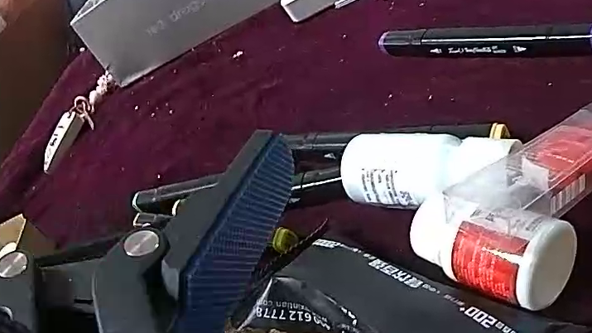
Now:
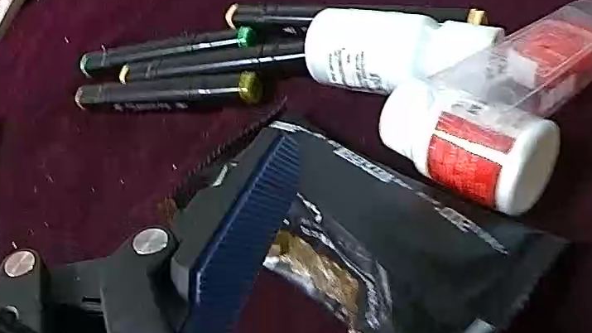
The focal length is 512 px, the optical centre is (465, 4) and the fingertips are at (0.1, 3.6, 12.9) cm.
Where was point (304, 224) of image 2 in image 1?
[344, 329]
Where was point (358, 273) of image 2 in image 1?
out of view
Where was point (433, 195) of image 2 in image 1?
[459, 297]
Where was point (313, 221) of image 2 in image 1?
[351, 325]
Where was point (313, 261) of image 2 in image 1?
out of view
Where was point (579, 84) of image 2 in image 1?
[591, 184]
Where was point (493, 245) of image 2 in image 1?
out of view
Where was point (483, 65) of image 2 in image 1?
[499, 174]
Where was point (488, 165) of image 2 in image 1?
[507, 266]
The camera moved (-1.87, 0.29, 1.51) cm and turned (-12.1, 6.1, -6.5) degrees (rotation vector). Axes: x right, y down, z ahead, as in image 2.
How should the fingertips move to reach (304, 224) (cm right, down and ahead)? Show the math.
In image 1: (344, 329)
Lens distortion: too large to triangulate
Depth ≈ 15.5 cm
Right of the camera ≈ -5.4 cm
Down from the camera ≈ 7.4 cm
From the fingertips = (right, down, depth) - fingertips = (-5.4, 7.4, 15.5) - (0.1, 3.6, 12.9) = (-5.5, 3.8, 2.6) cm
Between the fingers? no
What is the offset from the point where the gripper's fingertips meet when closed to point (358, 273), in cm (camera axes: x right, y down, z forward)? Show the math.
In image 1: out of view, so can't triangulate
Depth ≈ 13.9 cm
Right of the camera ≈ -3.3 cm
Down from the camera ≈ 8.3 cm
From the fingertips = (right, down, depth) - fingertips = (-3.3, 8.3, 13.9) - (0.1, 3.6, 12.9) = (-3.4, 4.7, 1.0) cm
Between the fingers? no
